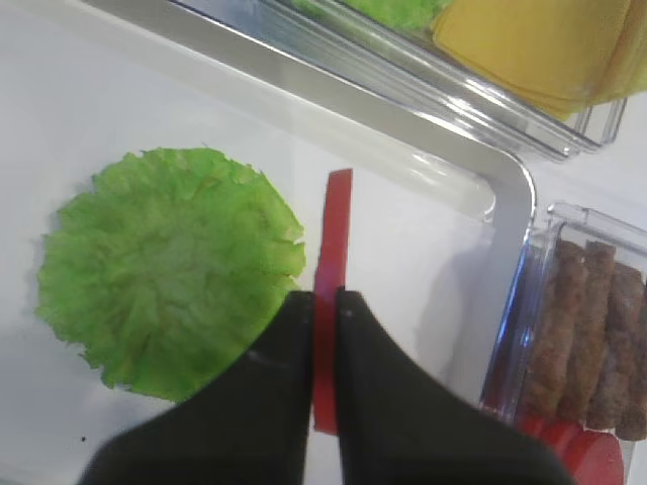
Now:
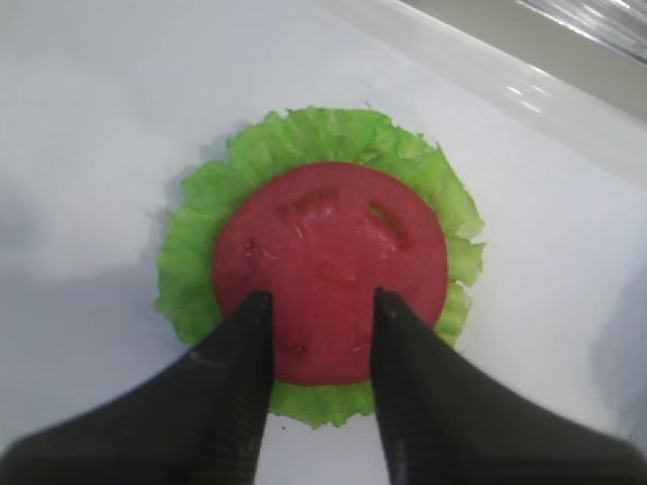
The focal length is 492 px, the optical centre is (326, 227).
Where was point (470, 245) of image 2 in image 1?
[294, 245]
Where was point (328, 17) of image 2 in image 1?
[177, 83]
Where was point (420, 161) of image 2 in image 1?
[250, 184]
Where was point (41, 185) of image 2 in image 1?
out of view
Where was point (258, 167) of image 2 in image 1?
[120, 196]
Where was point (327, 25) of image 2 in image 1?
[176, 89]
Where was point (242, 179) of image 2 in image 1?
[107, 206]
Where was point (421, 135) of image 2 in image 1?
[249, 165]
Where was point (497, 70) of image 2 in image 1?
[313, 118]
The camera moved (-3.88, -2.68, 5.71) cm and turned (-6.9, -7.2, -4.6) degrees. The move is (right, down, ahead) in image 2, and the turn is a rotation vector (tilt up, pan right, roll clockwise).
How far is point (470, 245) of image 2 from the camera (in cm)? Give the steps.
Same point in image 1: (294, 245)
Lens distortion: small
Without the rotation = (294, 245) rotated by (6.9, 7.2, 4.6) degrees = (357, 185)
Parallax in x = 357 − 470 = -113 px
Pixels from centre = 357 − 326 = 31 px
Depth = (focal length × move right − pixels from centre × move ahead) / parallax = (492 × (-3.88) − 31 × 5.71) / (-113) = (-1908.96 − 177.01) / (-113) = -2085.97 / (-113) = 18.5 cm
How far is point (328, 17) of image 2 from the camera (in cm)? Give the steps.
Same point in image 1: (177, 83)
Lens distortion: small
Without the rotation = (177, 83) rotated by (6.9, 7.2, 4.6) degrees = (252, 12)
Parallax in x = 252 − 328 = -76 px
Pixels from centre = 252 − 326 = -74 px
Depth = (focal length × move right − pixels from centre × move ahead) / parallax = (492 × (-3.88) − (-74) × 5.71) / (-76) = (-1908.96 − (-422.54)) / (-76) = -1486.42 / (-76) = 19.6 cm
